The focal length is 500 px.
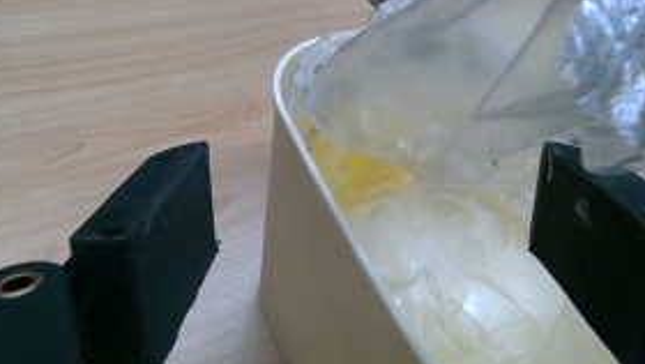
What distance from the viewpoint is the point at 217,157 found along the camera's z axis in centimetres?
30.4

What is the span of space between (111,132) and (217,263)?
4.23 inches

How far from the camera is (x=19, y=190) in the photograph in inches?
10.49

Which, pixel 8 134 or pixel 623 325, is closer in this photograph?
pixel 623 325

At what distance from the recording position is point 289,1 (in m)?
0.41

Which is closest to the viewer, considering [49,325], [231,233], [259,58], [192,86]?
[49,325]

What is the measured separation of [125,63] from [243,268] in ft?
0.56

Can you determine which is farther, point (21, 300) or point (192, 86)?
point (192, 86)

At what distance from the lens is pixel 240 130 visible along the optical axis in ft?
1.05

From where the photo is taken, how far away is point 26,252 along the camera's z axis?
24.9 cm

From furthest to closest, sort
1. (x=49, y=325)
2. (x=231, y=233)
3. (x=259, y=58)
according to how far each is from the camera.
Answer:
1. (x=259, y=58)
2. (x=231, y=233)
3. (x=49, y=325)

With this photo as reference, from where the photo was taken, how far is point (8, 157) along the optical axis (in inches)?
10.88

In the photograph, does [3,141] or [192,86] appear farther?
[192,86]

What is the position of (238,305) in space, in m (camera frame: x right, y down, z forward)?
(-0.042, 0.061, 0.255)

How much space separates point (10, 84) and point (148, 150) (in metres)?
0.10

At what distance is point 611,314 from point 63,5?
1.282 ft

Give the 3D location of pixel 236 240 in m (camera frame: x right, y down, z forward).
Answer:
(-0.047, 0.032, 0.275)

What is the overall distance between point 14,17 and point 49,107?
9.2cm

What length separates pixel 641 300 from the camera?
0.07 metres

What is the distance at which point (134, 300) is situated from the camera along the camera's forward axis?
7.1 cm

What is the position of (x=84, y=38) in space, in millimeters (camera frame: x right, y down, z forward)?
(-165, -100, 341)

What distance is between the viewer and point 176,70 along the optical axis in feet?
1.11
